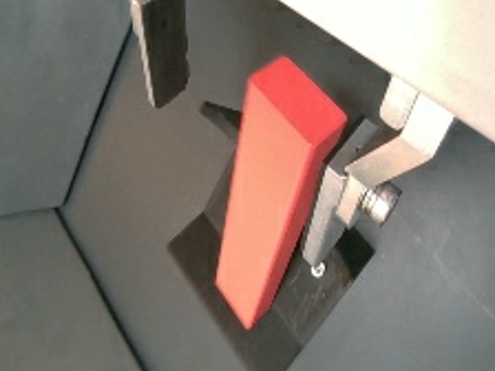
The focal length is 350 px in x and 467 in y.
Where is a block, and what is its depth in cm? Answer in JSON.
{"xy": [288, 126], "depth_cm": 14.8}
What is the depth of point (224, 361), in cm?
31.3
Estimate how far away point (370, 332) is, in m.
0.245
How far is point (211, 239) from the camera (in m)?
0.296
